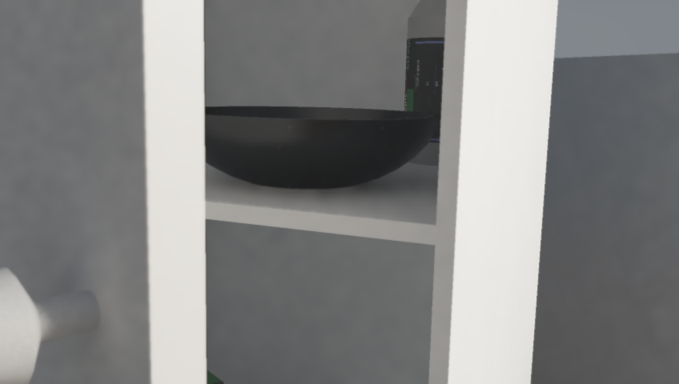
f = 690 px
The point at (561, 359) sits deeper in the scene than the bowl at pixel (312, 143), by 1019mm.
Measured from the camera, the point at (557, 204) is 1322mm away.
The picture puts the point at (546, 318) at a depth of 1367mm.
Relative to the camera, the point at (342, 362) sits at a depth of 631mm.
Looking through the camera, the point at (419, 330) is about 597mm away.
Of the point at (336, 341) and the point at (592, 84), the one sitting further away is the point at (592, 84).
